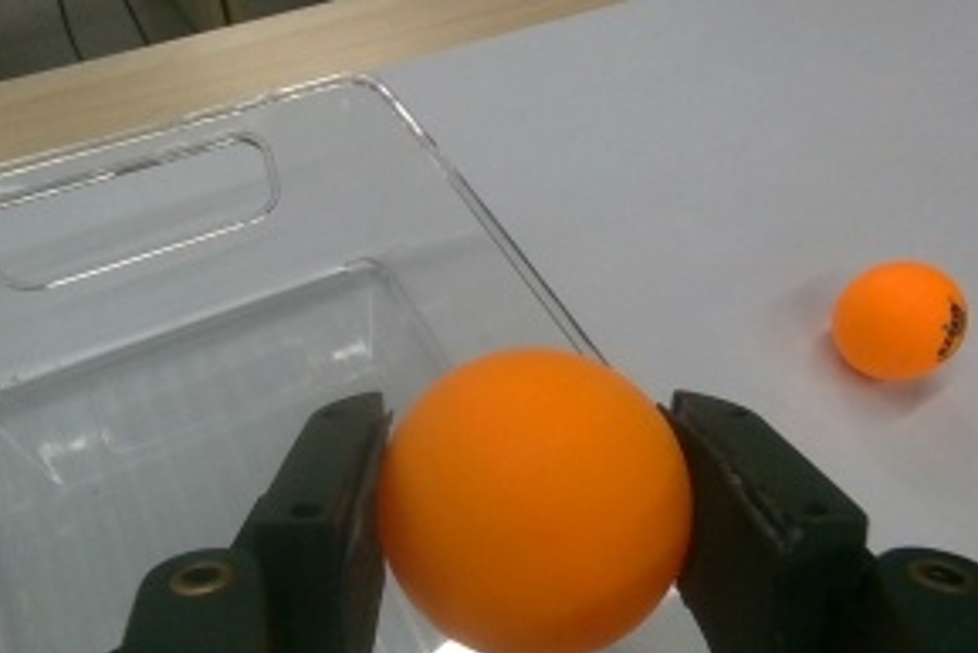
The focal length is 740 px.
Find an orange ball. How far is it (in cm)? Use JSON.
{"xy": [901, 312], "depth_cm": 23.2}
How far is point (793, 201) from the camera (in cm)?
30.9
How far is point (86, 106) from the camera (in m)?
0.362
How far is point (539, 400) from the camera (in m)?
0.072
